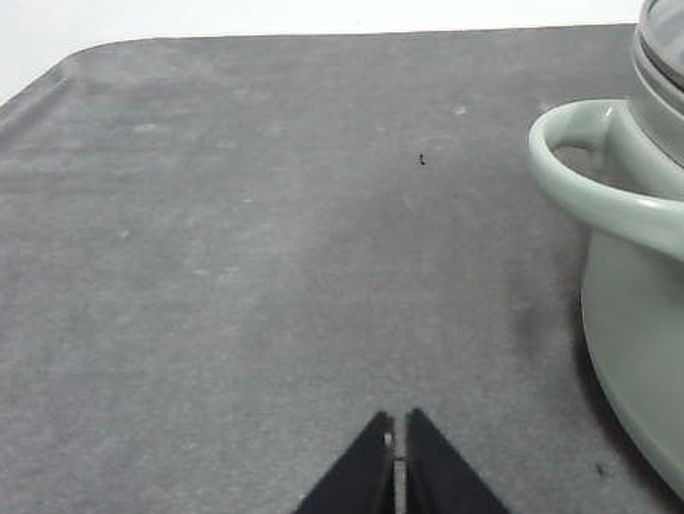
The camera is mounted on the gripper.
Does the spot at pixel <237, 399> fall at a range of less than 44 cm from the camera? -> Yes
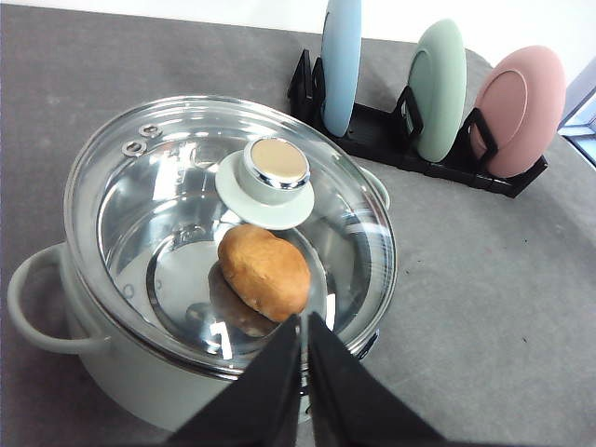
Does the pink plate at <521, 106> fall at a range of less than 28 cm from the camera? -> No
